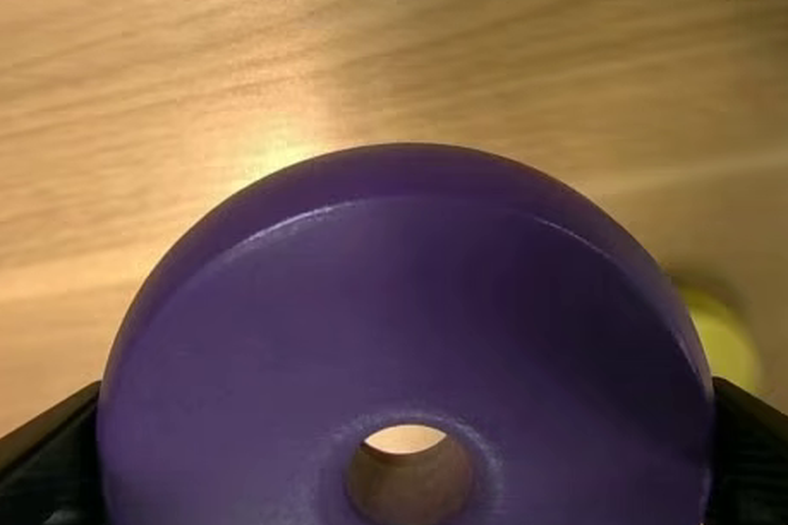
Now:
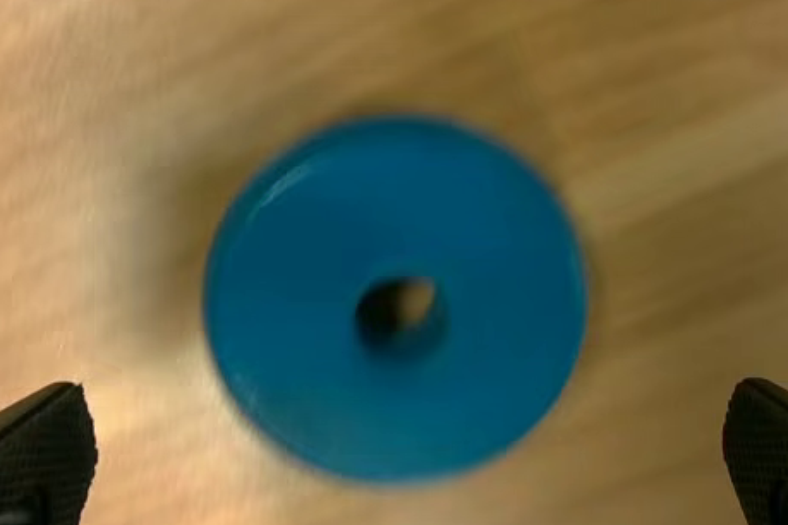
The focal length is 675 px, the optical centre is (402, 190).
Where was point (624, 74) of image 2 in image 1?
out of view
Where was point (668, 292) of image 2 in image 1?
out of view
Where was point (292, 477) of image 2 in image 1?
out of view
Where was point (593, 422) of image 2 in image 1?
out of view
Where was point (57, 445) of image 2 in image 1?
on the gripper
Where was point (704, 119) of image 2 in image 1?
out of view
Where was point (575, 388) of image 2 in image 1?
out of view
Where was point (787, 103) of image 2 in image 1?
out of view
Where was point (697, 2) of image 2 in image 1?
out of view
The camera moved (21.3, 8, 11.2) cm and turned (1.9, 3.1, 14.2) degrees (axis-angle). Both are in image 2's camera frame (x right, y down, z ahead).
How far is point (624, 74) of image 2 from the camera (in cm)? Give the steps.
Match in image 1: out of view, so can't triangulate
Estimated depth ≈ 12.7 cm
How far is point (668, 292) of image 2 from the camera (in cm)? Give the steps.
Match in image 1: out of view, so can't triangulate
Estimated depth ≈ 13.6 cm
